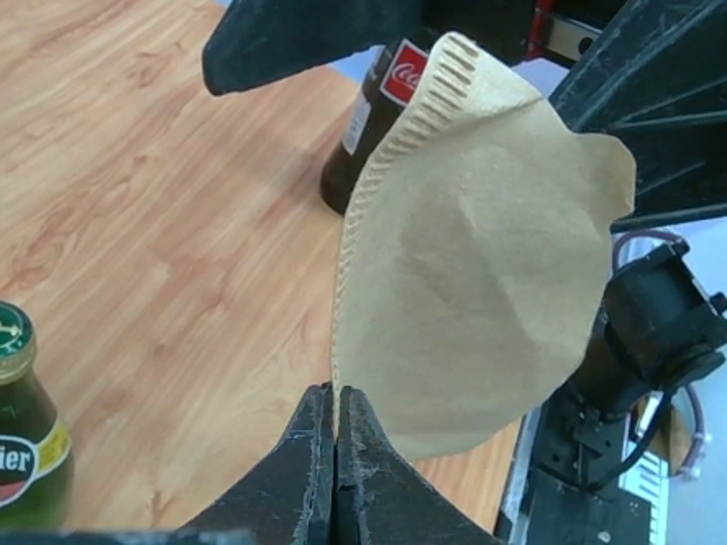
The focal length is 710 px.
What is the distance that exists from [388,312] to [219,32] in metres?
0.089

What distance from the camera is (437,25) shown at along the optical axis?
0.224 metres

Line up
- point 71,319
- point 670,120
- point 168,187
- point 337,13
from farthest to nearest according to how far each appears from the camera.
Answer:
point 168,187 > point 71,319 > point 337,13 > point 670,120

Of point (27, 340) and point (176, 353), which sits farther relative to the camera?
point (176, 353)

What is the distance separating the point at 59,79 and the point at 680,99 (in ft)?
1.878

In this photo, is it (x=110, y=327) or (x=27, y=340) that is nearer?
(x=27, y=340)

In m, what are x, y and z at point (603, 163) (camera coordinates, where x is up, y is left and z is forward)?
(0.020, -0.044, 0.134)

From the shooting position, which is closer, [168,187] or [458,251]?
[458,251]

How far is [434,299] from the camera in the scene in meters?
0.148

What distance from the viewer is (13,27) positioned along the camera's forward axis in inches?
24.44

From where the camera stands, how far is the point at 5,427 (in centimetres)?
26.3

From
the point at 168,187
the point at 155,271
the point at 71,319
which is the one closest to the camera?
the point at 71,319

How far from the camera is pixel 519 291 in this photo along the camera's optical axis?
14.6 cm

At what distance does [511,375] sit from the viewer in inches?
6.26

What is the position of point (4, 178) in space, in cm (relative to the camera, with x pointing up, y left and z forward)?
(6.9, 26.3, 51.4)

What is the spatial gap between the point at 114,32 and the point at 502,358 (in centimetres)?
62.6

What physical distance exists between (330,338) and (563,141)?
41.6 cm

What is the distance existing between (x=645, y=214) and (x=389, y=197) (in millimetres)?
56

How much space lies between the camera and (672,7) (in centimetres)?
12.5

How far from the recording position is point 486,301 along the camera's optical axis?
14.7 centimetres

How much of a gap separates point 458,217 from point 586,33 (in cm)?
8.8

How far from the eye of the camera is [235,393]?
47.3cm

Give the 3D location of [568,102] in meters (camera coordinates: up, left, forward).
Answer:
(0.030, -0.036, 0.128)
